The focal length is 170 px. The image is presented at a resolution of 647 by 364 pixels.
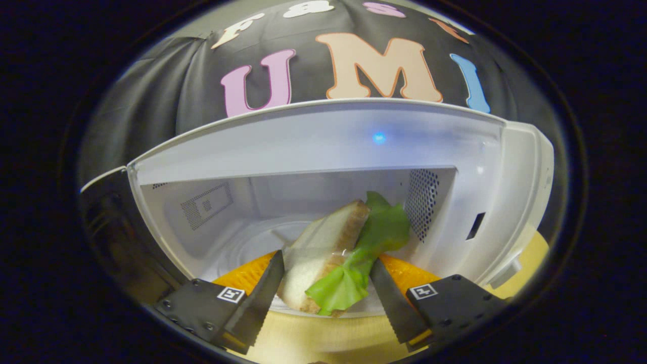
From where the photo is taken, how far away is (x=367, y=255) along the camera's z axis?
11.4 centimetres

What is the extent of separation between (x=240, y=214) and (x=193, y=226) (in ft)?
0.44

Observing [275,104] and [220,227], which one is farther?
[275,104]

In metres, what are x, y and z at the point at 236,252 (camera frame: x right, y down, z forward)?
(-0.142, 0.124, 0.218)

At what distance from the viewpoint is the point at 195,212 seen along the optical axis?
0.19 metres

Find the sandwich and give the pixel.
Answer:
[323, 247]

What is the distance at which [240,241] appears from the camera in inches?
9.64

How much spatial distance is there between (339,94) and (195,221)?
0.44 m

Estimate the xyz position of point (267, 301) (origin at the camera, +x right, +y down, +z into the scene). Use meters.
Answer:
(-0.038, 0.089, 0.079)

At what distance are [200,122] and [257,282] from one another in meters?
0.65

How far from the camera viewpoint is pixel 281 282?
0.384 ft

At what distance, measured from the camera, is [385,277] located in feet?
0.30

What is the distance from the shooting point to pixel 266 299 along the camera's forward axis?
78 mm

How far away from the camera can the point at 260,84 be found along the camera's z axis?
0.37 meters

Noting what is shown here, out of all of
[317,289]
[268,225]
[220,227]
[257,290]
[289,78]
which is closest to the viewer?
[257,290]

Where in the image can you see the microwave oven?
(323, 136)

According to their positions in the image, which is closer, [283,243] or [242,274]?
[242,274]

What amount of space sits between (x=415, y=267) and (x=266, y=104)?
505 mm

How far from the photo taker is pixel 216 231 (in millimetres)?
234
